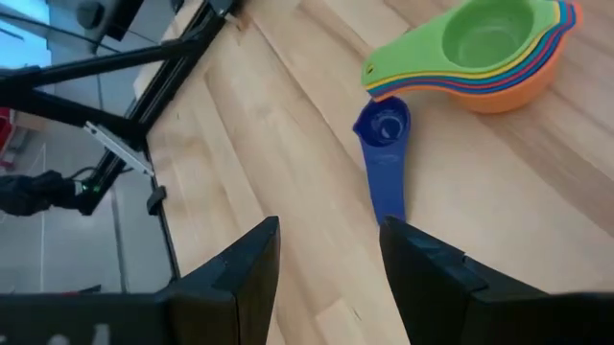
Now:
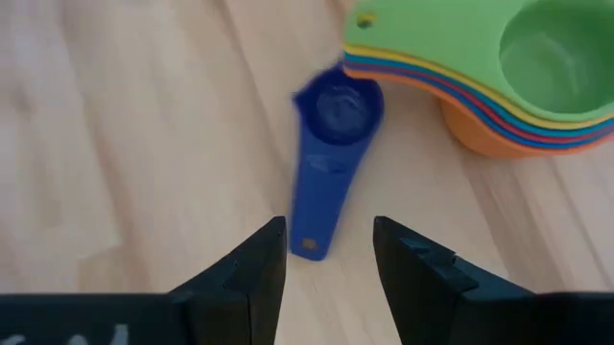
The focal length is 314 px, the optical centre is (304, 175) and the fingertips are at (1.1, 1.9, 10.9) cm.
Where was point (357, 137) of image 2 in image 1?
[399, 136]
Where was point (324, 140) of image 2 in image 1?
[377, 146]
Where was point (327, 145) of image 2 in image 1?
[379, 146]
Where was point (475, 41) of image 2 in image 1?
[428, 51]
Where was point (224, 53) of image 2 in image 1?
[310, 119]
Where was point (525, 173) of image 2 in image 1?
[540, 111]
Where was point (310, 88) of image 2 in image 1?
[360, 117]
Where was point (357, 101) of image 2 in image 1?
[394, 115]
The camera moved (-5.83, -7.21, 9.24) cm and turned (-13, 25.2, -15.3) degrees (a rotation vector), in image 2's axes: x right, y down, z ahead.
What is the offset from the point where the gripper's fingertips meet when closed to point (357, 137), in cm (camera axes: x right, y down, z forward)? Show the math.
Same point in image 1: (399, 136)
Lens distortion: small
Without the rotation = (399, 136) rotated by (13, -25.2, 15.3) degrees = (277, 72)
Disparity in x = 277 - 357 = -80 px
Pixels from centre = 277 - 304 = -27 px
Depth = (focal length * move right - pixels from centre * move ahead) / disparity = (314 * (-5.83) - (-27) * 9.24) / (-80) = (-1830.62 - (-249.48)) / (-80) = -1581.14 / (-80) = 19.8 cm
Right of the camera = (x - centre x) * depth / focal length = (357 - 304) * 19.8 / 314 = 3.3 cm
Down from the camera = (y - centre y) * depth / focal length = (137 - 175) * 19.8 / 314 = -2.4 cm
Offset = (right, down, depth) - fingertips = (3.3, -2.4, 19.8) - (1.1, 1.9, 10.9) = (2.2, -4.3, 8.9) cm
Is that point where the fingertips would close? no
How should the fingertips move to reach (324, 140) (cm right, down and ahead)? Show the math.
Same point in image 1: (377, 146)
Lens distortion: small
Without the rotation = (377, 146) rotated by (13, -25.2, 15.3) degrees = (253, 74)
Disparity in x = 253 - 324 = -71 px
Pixels from centre = 253 - 304 = -51 px
Depth = (focal length * move right - pixels from centre * move ahead) / disparity = (314 * (-5.83) - (-51) * 9.24) / (-71) = (-1830.62 - (-471.24)) / (-71) = -1359.38 / (-71) = 19.1 cm
Right of the camera = (x - centre x) * depth / focal length = (324 - 304) * 19.1 / 314 = 1.2 cm
Down from the camera = (y - centre y) * depth / focal length = (140 - 175) * 19.1 / 314 = -2.1 cm
Offset = (right, down, depth) - fingertips = (1.2, -2.1, 19.1) - (1.1, 1.9, 10.9) = (0.1, -4.0, 8.2) cm
Is that point where the fingertips would close? no
